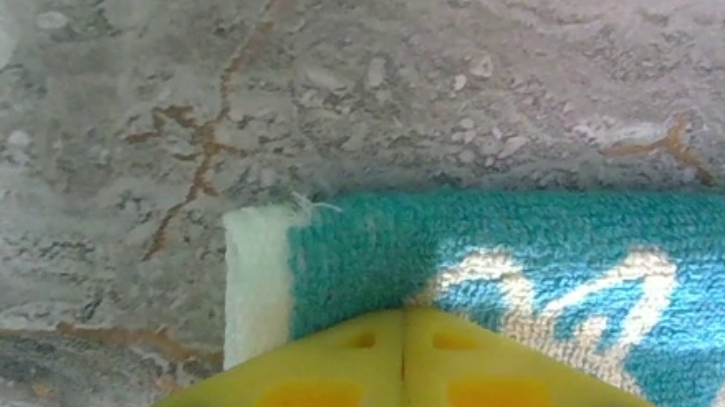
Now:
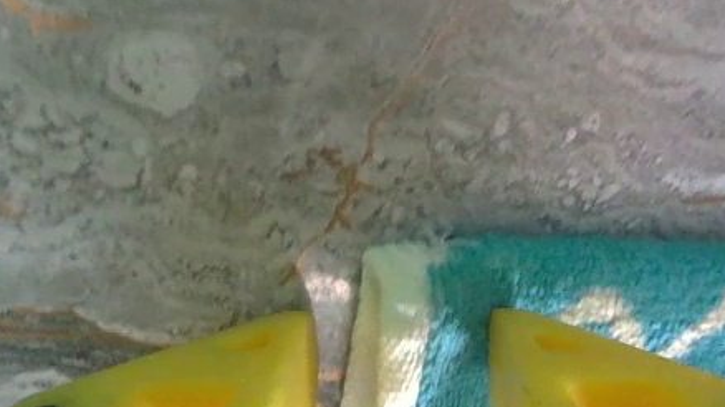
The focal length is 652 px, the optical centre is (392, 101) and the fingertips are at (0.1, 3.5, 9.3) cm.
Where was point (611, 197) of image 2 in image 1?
[516, 151]
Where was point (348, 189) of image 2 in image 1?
[206, 151]
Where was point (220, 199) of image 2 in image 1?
[60, 167]
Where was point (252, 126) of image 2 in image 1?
[84, 84]
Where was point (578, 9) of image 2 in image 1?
out of view
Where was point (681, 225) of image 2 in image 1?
[601, 179]
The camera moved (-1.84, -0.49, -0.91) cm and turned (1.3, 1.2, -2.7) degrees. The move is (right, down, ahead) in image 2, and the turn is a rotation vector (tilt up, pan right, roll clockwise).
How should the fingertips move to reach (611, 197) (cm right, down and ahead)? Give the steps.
Same point in image 1: (516, 151)
Lens distortion: small
Without the rotation = (516, 151) rotated by (-1.3, -1.2, 2.7) degrees = (499, 171)
Parallax in x = 499 - 611 = -112 px
Pixels from centre = 499 - 392 = 107 px
Depth = (focal length * move right - pixels from centre * move ahead) / parallax = (652 * (-1.84) - 107 * (-0.91)) / (-112) = (-1199.68 - (-97.37)) / (-112) = -1102.31 / (-112) = 9.8 cm
Right of the camera = (x - centre x) * depth / focal length = (611 - 392) * 9.8 / 652 = 3.3 cm
Down from the camera = (y - centre y) * depth / focal length = (197 - 101) * 9.8 / 652 = 1.4 cm
Offset = (right, down, depth) - fingertips = (3.3, 1.4, 9.8) - (0.1, 3.5, 9.3) = (3.2, -2.1, 0.5) cm
Would closing now pinch that exact spot? maybe
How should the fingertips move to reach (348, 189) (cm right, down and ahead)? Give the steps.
Same point in image 1: (206, 151)
Lens distortion: small
Without the rotation = (206, 151) rotated by (-1.3, -1.2, 2.7) degrees = (188, 157)
Parallax in x = 188 - 348 = -160 px
Pixels from centre = 188 - 392 = -204 px
Depth = (focal length * move right - pixels from centre * move ahead) / parallax = (652 * (-1.84) - (-204) * (-0.91)) / (-160) = (-1199.68 - 185.64) / (-160) = -1385.32 / (-160) = 8.7 cm
Right of the camera = (x - centre x) * depth / focal length = (348 - 392) * 8.7 / 652 = -0.6 cm
Down from the camera = (y - centre y) * depth / focal length = (189 - 101) * 8.7 / 652 = 1.2 cm
Offset = (right, down, depth) - fingertips = (-0.6, 1.2, 8.7) - (0.1, 3.5, 9.3) = (-0.7, -2.3, -0.6) cm
Would closing now pinch that exact spot? no
